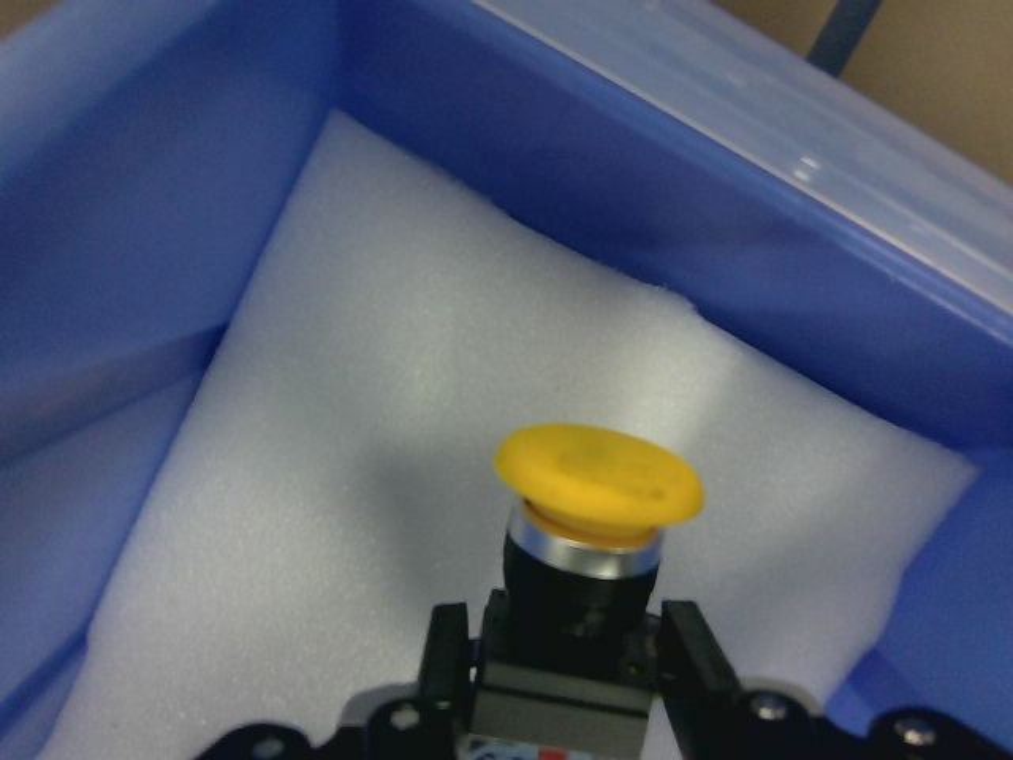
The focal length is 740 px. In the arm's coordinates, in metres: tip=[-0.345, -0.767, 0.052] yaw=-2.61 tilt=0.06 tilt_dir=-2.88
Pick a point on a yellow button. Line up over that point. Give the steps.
Yellow button: at (607, 483)
Going straight down, the gripper lands at: (563, 645)
Offset right in the picture ≈ 0.008 m
Offset up in the picture ≈ 0.039 m
Picture right, in the arm's axes = (cos(yaw), sin(yaw)) = (cos(-2.61), sin(-2.61)) = (-0.862, -0.507)
Picture up, in the arm's axes = (-sin(yaw), cos(yaw)) = (0.507, -0.862)
Move = offset right × picture right + offset up × picture up = 0.008 × (-0.862, -0.507) + 0.039 × (0.507, -0.862) = (0.013, -0.038) m
Target = tip + move = (-0.345, -0.767) + (0.013, -0.038) = (-0.332, -0.805) m
Distance to move = √(0.013² + (-0.038)²) = 0.040 m
Lined up before the move (within 0.02 m)? 0.040 ≥ 0.02, so no
